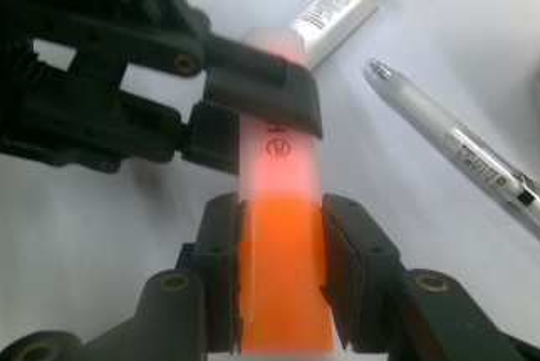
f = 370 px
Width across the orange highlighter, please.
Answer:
1.8 centimetres
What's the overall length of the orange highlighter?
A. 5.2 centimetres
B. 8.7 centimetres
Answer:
A
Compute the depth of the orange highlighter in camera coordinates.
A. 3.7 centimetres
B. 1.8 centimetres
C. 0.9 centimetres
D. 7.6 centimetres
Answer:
D
